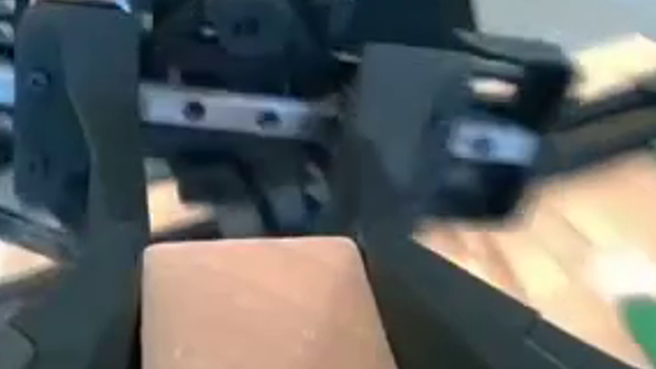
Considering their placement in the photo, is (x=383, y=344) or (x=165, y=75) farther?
(x=165, y=75)

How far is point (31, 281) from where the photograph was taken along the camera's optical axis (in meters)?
0.63

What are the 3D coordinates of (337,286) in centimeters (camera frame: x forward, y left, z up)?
(9.7, -0.1, -1.3)

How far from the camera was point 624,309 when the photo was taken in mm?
516

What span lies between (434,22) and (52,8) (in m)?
2.34

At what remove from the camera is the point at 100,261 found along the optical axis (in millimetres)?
86

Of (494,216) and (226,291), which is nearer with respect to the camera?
(226,291)

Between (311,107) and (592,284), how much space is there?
1.283 ft

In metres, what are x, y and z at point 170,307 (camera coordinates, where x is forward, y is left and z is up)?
(0.088, 0.019, -0.015)

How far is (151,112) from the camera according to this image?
0.20 metres

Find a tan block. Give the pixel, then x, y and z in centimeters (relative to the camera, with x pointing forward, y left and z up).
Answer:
(272, 344), at (8.9, 0.7, -1.8)

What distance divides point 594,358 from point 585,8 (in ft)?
9.79

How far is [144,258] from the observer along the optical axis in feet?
0.29

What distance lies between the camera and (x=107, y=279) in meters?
0.08

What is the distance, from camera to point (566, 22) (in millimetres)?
2790

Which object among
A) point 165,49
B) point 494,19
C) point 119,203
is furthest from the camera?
point 494,19

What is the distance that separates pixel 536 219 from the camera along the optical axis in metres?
0.62

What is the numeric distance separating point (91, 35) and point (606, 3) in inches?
115.74
